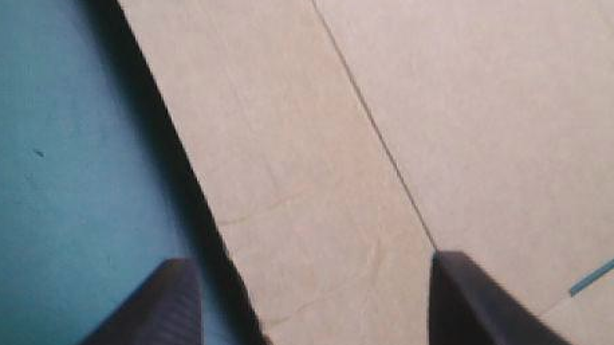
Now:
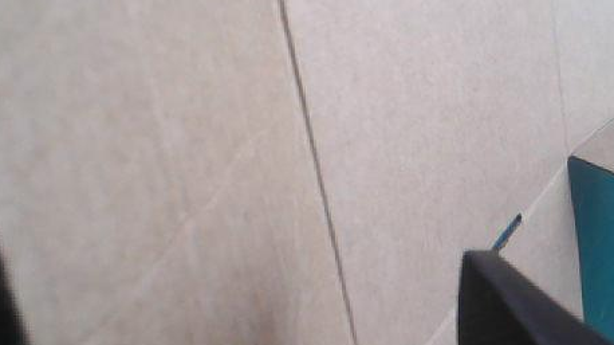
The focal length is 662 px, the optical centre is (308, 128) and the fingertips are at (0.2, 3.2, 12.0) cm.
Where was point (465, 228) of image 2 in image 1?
[566, 245]
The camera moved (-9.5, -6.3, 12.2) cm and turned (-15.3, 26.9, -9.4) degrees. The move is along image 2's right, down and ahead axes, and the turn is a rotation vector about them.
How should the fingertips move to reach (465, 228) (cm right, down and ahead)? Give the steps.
In image 1: (566, 245)
Lens distortion: small
Without the rotation = (566, 245) rotated by (15.3, -26.9, 9.4) degrees = (235, 75)
Disparity in x = 235 - 465 = -230 px
Pixels from centre = 235 - 308 = -73 px
Depth = (focal length × move right - pixels from centre × move ahead) / disparity = (662 × (-9.5) - (-73) × 12.2) / (-230) = (-6289 - (-890.6)) / (-230) = -5398.4 / (-230) = 23.5 cm
Right of the camera = (x - centre x) × depth / focal length = (465 - 308) × 23.5 / 662 = 5.6 cm
Down from the camera = (y - centre y) × depth / focal length = (228 - 128) × 23.5 / 662 = 3.5 cm
From the fingertips = (right, down, depth) - fingertips = (5.6, 3.5, 23.5) - (0.2, 3.2, 12.0) = (5.4, 0.3, 11.5) cm
Between the fingers? no
